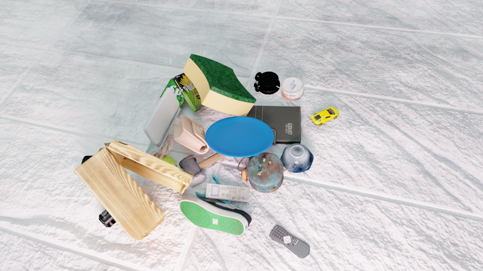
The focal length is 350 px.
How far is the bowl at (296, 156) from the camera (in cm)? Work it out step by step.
Edge pixels: (280, 158), (313, 158)
Actual size: about 10.9 cm
Size in the image = 313 - 280 = 33 px
Depth = focal length * actual size / size in the image = 350 * 10.9 / 33 = 115.6 cm
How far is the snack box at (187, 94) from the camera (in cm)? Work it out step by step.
Edge pixels: (178, 74), (199, 109)
Actual size: about 15.3 cm
Size in the image = sqrt((199 - 178)^2 + (109 - 74)^2) = 41 px
Depth = focal length * actual size / size in the image = 350 * 15.3 / 41 = 130.6 cm
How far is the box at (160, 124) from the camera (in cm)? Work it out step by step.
Edge pixels: (176, 91), (146, 151)
Actual size: about 23.2 cm
Size in the image = sqrt((176 - 146)^2 + (151 - 91)^2) = 67 px
Depth = focal length * actual size / size in the image = 350 * 23.2 / 67 = 121.2 cm
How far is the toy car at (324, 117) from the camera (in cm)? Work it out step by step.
Edge pixels: (312, 121), (337, 110)
Actual size: about 9.8 cm
Size in the image = sqrt((337 - 312)^2 + (121 - 110)^2) = 27 px
Depth = focal length * actual size / size in the image = 350 * 9.8 / 27 = 127.0 cm
